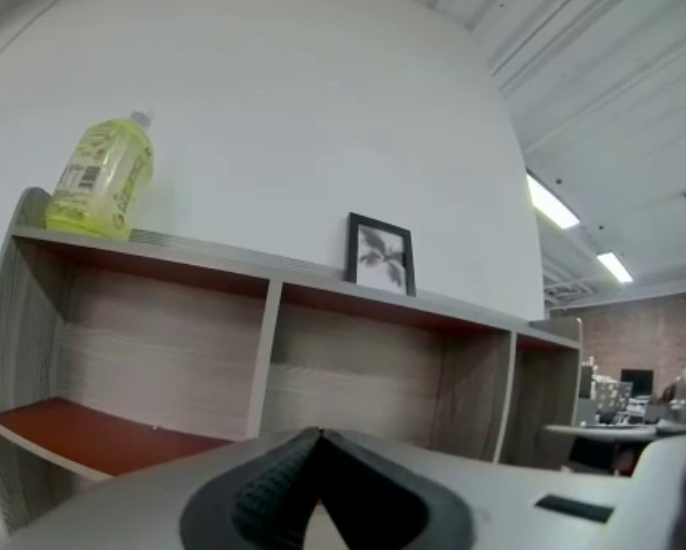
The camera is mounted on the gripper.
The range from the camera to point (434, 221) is 18 inches.
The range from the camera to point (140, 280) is 11 inches.
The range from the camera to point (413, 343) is 15 inches.
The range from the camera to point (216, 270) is 8 inches.
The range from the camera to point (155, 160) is 13 inches.
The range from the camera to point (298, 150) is 16 inches.
